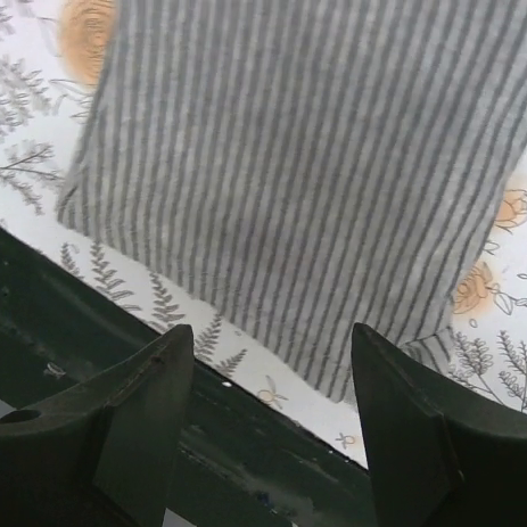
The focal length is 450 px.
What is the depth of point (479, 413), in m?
0.076
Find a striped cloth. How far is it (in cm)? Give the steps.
Pixel: (304, 159)
Opposite edges: (107, 56), (495, 213)
Size in pixels = √((495 - 107)² + (213 - 56)²) = 419 px
True size ≈ 17.8 cm
Distance from the camera = focal length · true size / size in pixels = 450 · 17.8 / 419 = 19.1 cm
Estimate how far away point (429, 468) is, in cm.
7.4
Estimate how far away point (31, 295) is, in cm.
25.8
